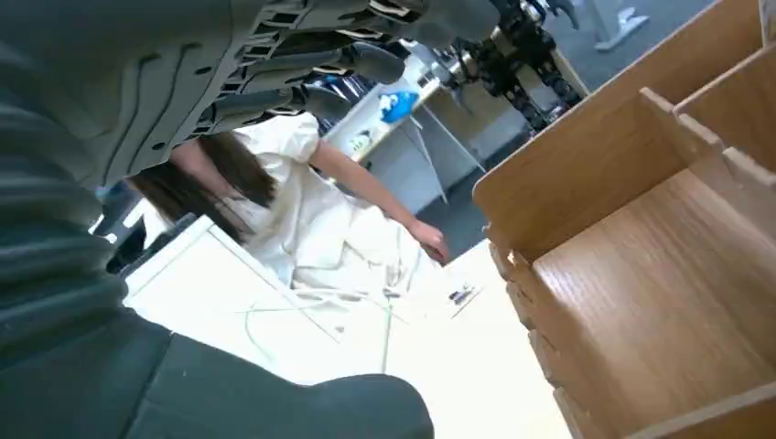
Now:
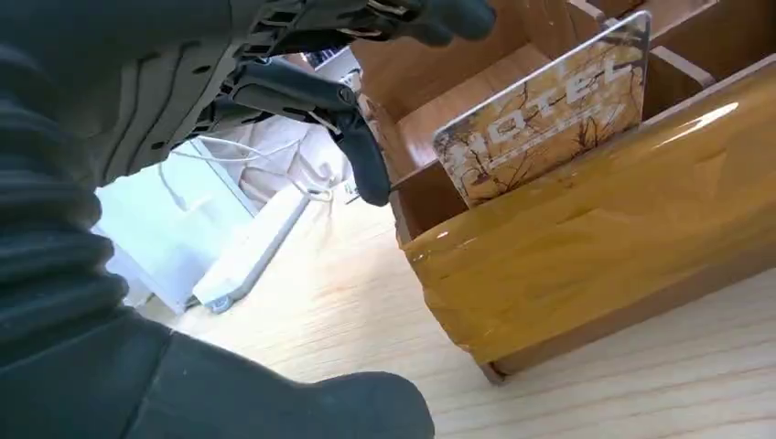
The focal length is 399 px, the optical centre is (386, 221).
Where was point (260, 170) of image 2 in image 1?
[315, 268]
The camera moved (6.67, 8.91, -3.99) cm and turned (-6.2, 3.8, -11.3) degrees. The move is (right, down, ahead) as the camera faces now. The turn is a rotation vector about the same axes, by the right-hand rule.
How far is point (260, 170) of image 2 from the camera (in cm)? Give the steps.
Same point in image 1: (315, 268)
Lens distortion: small
Corrected for the turn = (315, 268) rotated by (6.2, -3.8, 11.3) degrees = (284, 208)
Parallax in y = 208 - 170 = 38 px
Pixels from centre = 208 - 221 = -13 px
Depth = (focal length × move down - pixels from centre × move ahead) / parallax = (399 × 8.91 - (-13) × (-3.99)) / 38 = (3555.09 - 51.87) / 38 = 3503.22 / 38 = 92.2 cm
